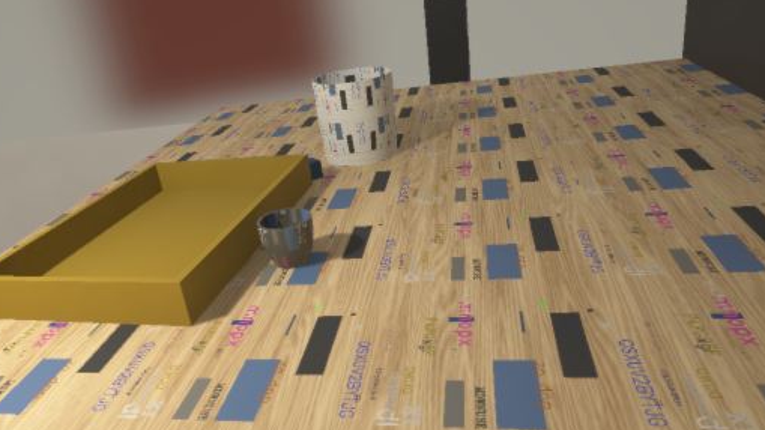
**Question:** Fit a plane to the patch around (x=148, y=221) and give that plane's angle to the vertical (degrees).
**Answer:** roughly 90°

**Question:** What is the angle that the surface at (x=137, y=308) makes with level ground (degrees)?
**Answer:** roughly 90°

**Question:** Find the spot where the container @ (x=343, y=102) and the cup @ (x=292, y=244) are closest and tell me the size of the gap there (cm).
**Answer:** roughly 22.8 cm

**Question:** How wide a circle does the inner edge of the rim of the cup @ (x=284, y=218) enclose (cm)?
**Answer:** roughly 4.2 cm

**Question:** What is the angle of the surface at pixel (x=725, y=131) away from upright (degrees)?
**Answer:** roughly 90°

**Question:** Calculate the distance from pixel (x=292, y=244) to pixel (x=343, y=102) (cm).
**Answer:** roughly 27.6 cm

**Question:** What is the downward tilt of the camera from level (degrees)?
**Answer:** roughly 22°

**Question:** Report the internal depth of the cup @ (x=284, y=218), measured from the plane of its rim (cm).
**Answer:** roughly 3.8 cm

